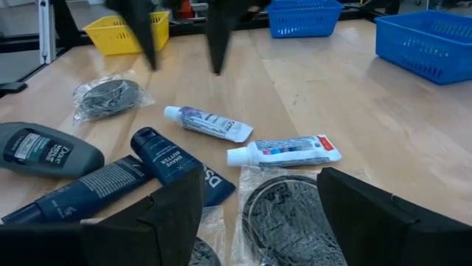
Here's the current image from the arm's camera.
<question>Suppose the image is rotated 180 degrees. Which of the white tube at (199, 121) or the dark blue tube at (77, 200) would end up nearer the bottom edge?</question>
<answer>the white tube</answer>
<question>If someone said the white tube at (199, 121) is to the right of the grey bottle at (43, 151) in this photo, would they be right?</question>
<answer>yes</answer>
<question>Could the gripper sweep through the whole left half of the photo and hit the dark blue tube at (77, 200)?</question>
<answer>yes</answer>
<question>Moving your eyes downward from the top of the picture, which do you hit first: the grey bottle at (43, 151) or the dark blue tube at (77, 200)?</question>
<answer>the grey bottle</answer>
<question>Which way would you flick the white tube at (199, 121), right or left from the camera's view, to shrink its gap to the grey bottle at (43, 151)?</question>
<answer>left</answer>
